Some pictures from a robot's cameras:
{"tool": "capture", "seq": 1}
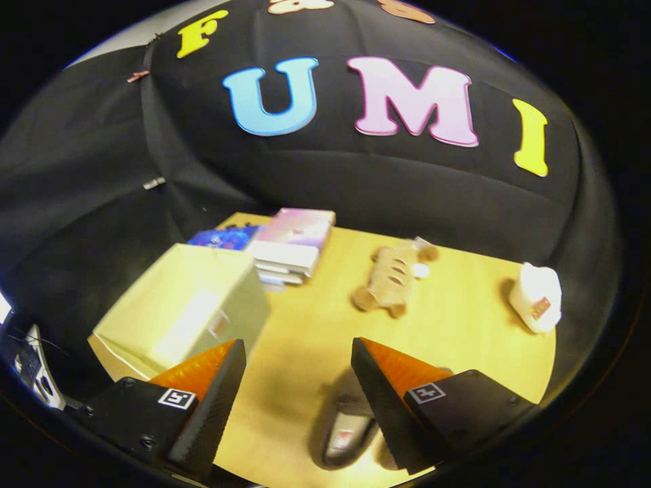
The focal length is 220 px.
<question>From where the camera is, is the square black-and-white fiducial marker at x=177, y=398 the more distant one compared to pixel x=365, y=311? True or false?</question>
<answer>False</answer>
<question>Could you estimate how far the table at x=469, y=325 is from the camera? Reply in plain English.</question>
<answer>Along the camera's viewing axis, the table at x=469, y=325 is 36.9 centimetres out.</answer>
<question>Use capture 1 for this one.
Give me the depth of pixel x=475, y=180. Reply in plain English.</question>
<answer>Measured from the camera, pixel x=475, y=180 is 52.9 centimetres away.</answer>
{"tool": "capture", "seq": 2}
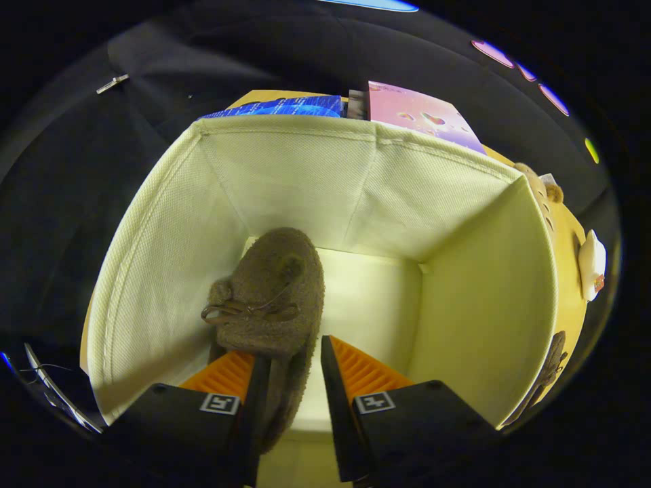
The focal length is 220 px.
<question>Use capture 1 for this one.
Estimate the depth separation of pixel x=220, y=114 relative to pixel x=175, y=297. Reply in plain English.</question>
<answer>The difference in camera distance, pixel x=220, y=114 minus pixel x=175, y=297, is 22.8 centimetres.</answer>
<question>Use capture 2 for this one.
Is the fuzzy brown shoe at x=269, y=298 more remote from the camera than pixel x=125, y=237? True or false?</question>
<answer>True</answer>
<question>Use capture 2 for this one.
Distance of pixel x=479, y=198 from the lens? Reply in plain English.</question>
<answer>The distance between the lens and pixel x=479, y=198 is 11.1 centimetres.</answer>
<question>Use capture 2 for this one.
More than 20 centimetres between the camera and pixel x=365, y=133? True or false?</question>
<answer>False</answer>
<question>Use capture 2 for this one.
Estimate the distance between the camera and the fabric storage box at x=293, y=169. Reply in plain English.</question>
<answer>Looking through the camera, the fabric storage box at x=293, y=169 is about 12.1 centimetres away.</answer>
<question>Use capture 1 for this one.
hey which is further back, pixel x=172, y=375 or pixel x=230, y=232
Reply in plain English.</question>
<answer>Between pixel x=172, y=375 and pixel x=230, y=232, the one lying at greater depth is pixel x=230, y=232.</answer>
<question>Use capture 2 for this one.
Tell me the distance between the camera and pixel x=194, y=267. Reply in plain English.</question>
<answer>Pixel x=194, y=267 has a depth from the camera of 12.5 centimetres.</answer>
